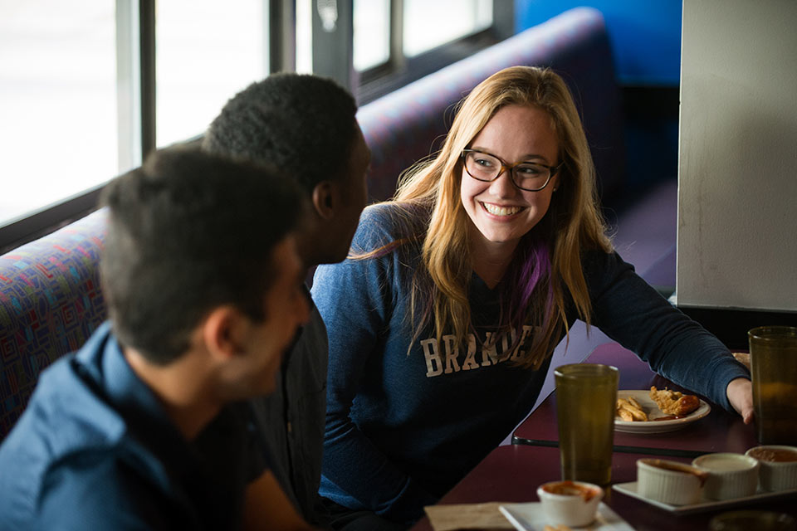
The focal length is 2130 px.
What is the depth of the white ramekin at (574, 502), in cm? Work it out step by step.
Endpoints: (537, 494), (603, 494)
Real size ≈ 6.8 cm
Size in pixels = 603 − 537 = 66 px
Depth = focal length × real size / size in pixels = 2130 × 6.8 / 66 = 219.5 cm
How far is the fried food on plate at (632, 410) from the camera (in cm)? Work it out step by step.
Endpoints: (616, 415), (647, 415)
Real size ≈ 3.7 cm
Size in pixels = 647 − 616 = 31 px
Depth = focal length × real size / size in pixels = 2130 × 3.7 / 31 = 254.2 cm
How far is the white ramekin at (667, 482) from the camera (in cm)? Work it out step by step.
Endpoints: (636, 478), (704, 488)
Real size ≈ 7.2 cm
Size in pixels = √((704 − 636)² + (488 − 478)²) = 69 px
Depth = focal length × real size / size in pixels = 2130 × 7.2 / 69 = 222.3 cm
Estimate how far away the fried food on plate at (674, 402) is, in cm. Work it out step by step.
Endpoints: (648, 395), (699, 406)
Real size ≈ 6.3 cm
Size in pixels = √((699 − 648)² + (406 − 395)²) = 52 px
Depth = focal length × real size / size in pixels = 2130 × 6.3 / 52 = 258.1 cm
